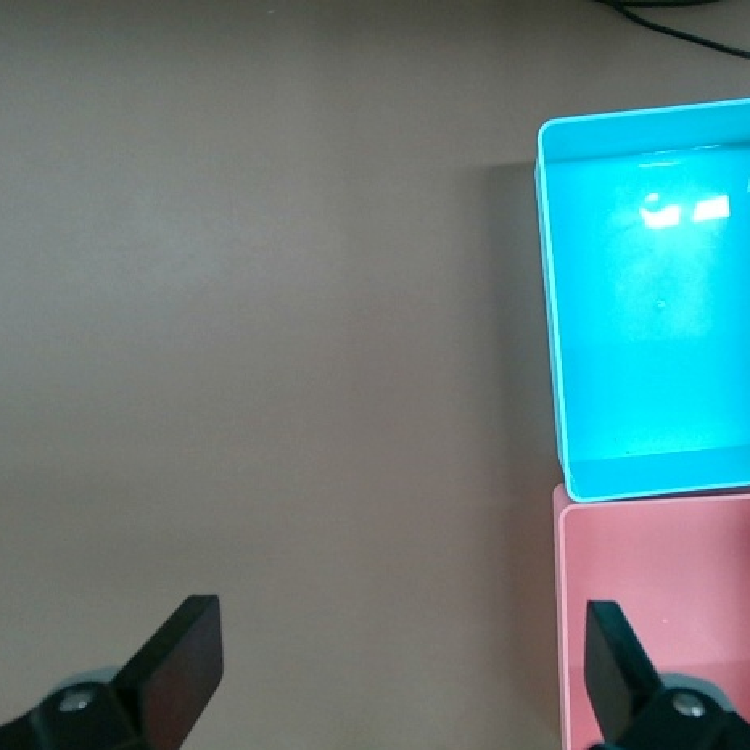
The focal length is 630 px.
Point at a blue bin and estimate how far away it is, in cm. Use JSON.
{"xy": [691, 216], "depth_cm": 60.2}
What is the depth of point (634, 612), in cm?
64.5
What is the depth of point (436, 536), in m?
0.64
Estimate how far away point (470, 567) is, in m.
0.65
